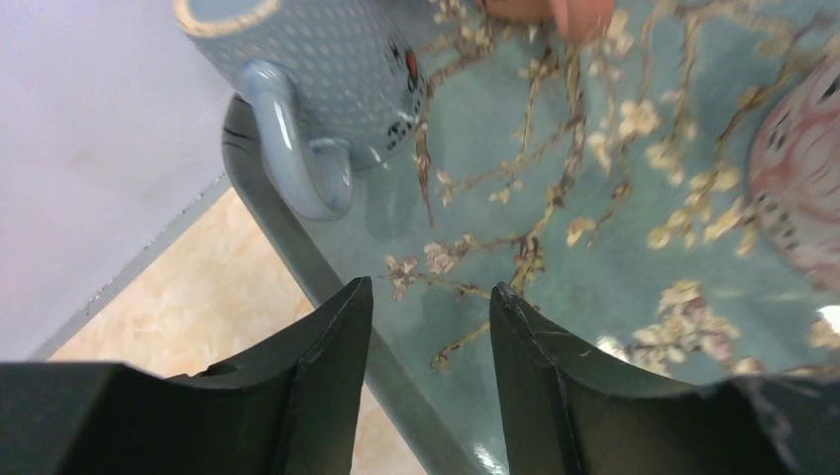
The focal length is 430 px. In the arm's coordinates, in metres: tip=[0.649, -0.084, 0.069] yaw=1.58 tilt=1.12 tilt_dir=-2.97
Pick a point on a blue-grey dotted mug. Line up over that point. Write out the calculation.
Blue-grey dotted mug: at (327, 69)
Going straight down, the gripper lands at: (451, 300)
Gap right in the picture ≈ -0.023 m
Gap up in the picture ≈ 0.069 m
Picture right, in the arm's axes = (cos(yaw), sin(yaw)) = (cos(1.58), sin(1.58)) = (-0.009, 1.000)
Picture up, in the arm's axes = (-sin(yaw), cos(yaw)) = (-1.000, -0.009)
Move = gap right × picture right + gap up × picture up = -0.023 × (-0.009, 1.000) + 0.069 × (-1.000, -0.009) = (-0.069, -0.024) m
Target = tip + move = (0.649, -0.084) + (-0.069, -0.024) = (0.580, -0.108) m
Distance to move = √((-0.069)² + (-0.024)²) = 0.073 m
Already lined up (within 0.02 m)? 0.073 ≥ 0.02, so no
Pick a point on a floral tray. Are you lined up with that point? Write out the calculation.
Floral tray: at (594, 287)
Going straight down, the gripper lands at: (451, 300)
Gap right in the picture ≈ 0.057 m
Gap up in the picture ≈ 0.003 m
Picture right, in the arm's axes = (cos(yaw), sin(yaw)) = (cos(1.58), sin(1.58)) = (-0.009, 1.000)
Picture up, in the arm's axes = (-sin(yaw), cos(yaw)) = (-1.000, -0.009)
Move = gap right × picture right + gap up × picture up = 0.057 × (-0.009, 1.000) + 0.003 × (-1.000, -0.009) = (-0.004, 0.057) m
Target = tip + move = (0.649, -0.084) + (-0.004, 0.057) = (0.645, -0.027) m
Distance to move = √((-0.004)² + 0.057²) = 0.057 m
Lined up (within 0.02 m)? 0.057 ≥ 0.02, so no
